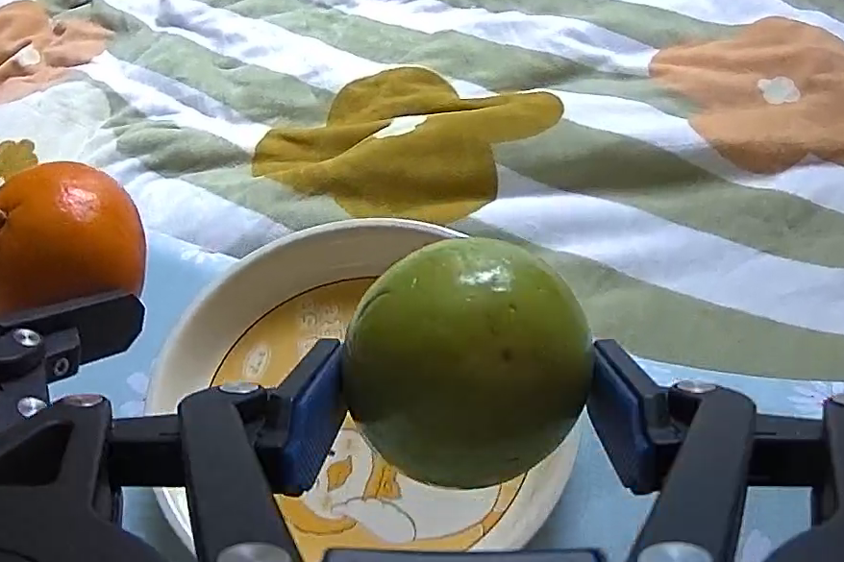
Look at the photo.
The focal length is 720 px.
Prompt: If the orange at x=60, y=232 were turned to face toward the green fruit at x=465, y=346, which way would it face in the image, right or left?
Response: right

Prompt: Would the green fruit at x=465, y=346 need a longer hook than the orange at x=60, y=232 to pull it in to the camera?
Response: no

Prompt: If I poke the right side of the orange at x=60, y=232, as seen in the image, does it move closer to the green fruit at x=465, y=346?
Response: no

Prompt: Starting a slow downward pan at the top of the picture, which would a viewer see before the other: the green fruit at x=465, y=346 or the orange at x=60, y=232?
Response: the orange

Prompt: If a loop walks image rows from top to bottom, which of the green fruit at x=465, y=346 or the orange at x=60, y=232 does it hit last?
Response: the green fruit

